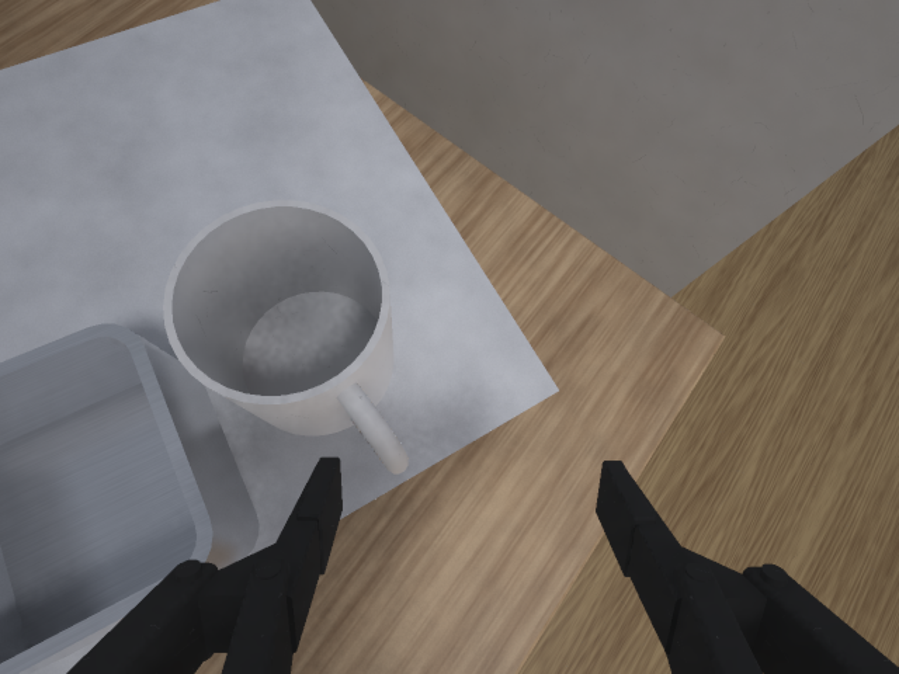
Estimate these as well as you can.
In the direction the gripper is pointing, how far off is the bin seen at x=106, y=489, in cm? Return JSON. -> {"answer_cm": 9.1}
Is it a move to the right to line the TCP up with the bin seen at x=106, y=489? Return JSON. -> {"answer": false}
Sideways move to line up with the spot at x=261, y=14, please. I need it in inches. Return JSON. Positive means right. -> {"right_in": -5.1}
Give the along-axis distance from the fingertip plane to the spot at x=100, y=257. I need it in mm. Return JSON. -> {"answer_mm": 166}
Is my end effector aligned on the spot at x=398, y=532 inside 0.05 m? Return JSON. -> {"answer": false}
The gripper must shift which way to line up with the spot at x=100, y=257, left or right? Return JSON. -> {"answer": "left"}
